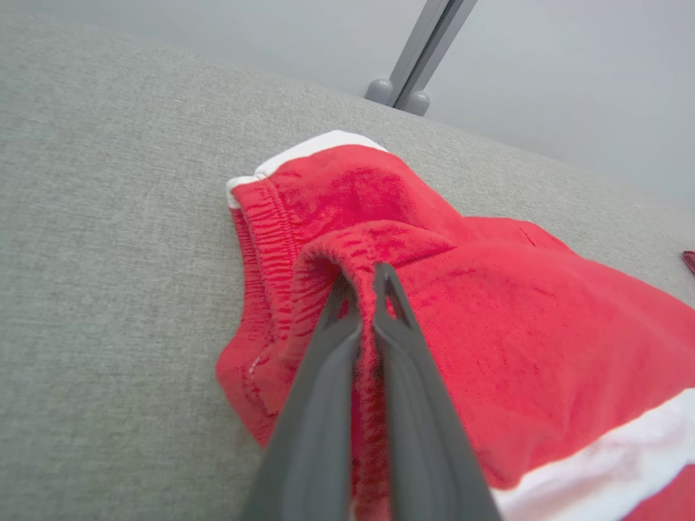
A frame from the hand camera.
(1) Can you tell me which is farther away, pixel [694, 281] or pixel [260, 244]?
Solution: Pixel [694, 281].
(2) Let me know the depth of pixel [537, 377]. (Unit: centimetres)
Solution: ~13.5 cm.
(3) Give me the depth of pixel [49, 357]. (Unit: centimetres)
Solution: ~12.8 cm.
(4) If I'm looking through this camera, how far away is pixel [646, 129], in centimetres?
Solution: ~63.3 cm.
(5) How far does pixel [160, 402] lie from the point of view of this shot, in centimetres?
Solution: ~13.1 cm.
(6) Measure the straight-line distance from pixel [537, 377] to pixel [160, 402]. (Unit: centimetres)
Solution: ~14.1 cm.
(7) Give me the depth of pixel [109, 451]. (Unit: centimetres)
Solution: ~12.0 cm.
